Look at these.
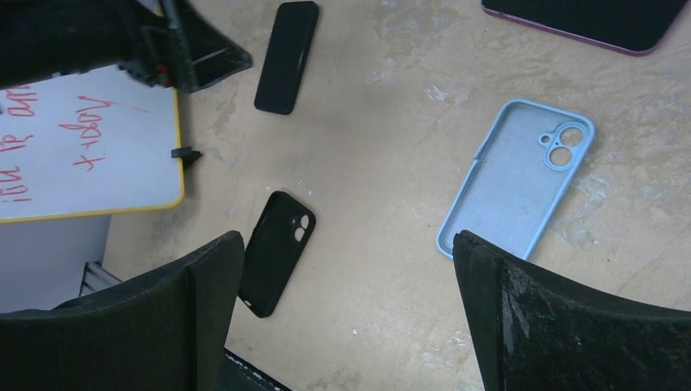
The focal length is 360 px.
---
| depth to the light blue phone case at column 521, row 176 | 30.0 cm |
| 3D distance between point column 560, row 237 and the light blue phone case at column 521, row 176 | 5.8 cm |
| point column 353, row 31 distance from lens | 41.5 cm |
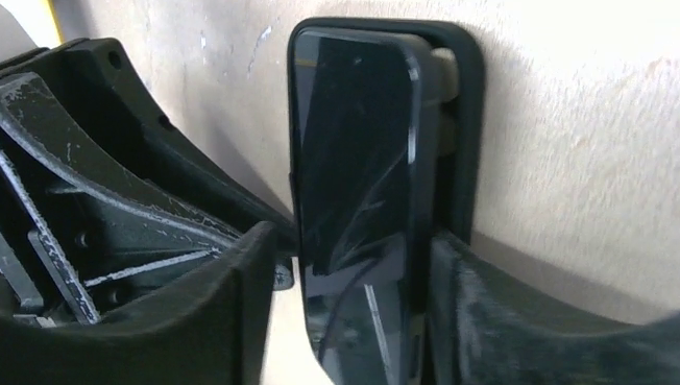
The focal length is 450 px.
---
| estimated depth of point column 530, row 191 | 12.7 cm |
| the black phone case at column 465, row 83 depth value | 12.4 cm |
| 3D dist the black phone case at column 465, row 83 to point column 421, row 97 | 1.5 cm |
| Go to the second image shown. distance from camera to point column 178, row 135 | 19.9 cm |
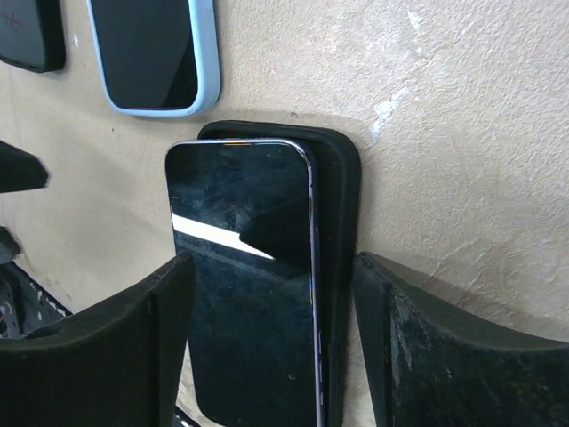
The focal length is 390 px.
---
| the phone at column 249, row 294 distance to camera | 16.3 cm |
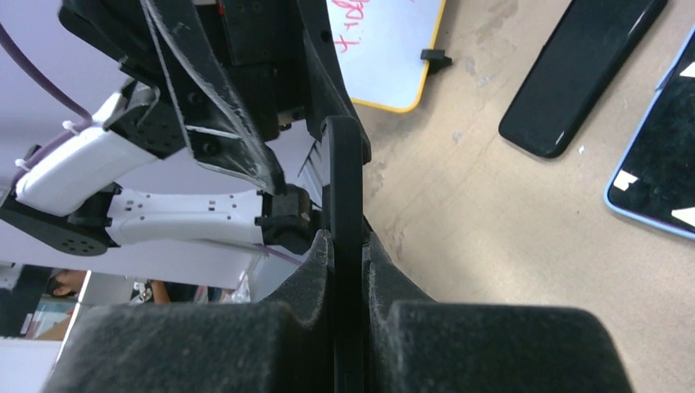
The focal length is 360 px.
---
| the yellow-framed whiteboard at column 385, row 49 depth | 48.0 cm |
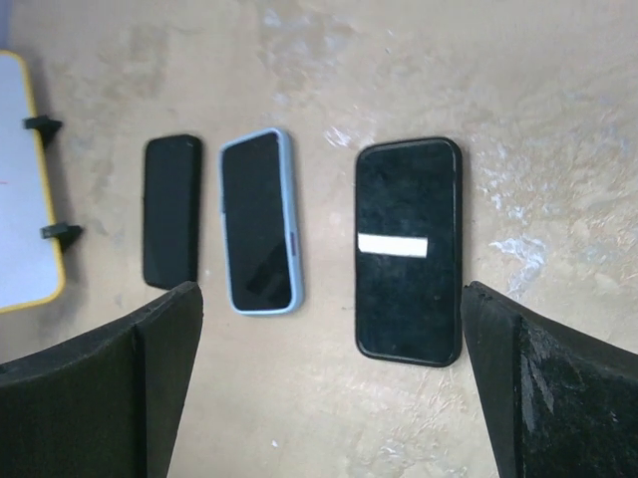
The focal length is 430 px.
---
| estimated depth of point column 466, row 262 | 27.9 cm |
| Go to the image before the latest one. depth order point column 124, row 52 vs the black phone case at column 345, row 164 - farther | point column 124, row 52 |
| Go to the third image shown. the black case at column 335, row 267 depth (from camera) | 14.2 cm |
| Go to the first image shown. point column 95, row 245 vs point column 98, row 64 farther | point column 95, row 245 |
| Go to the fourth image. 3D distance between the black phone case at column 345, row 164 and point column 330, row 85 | 9.1 cm |
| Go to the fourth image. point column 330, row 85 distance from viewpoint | 19.8 cm |
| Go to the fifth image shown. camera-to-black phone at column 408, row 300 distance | 29.0 cm |
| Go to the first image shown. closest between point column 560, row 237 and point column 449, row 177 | point column 560, row 237 |
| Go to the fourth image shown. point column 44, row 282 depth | 100.5 cm |
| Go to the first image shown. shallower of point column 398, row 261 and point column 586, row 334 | point column 586, row 334 |
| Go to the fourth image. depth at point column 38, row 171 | 36.4 cm |
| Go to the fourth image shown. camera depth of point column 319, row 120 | 21.8 cm |
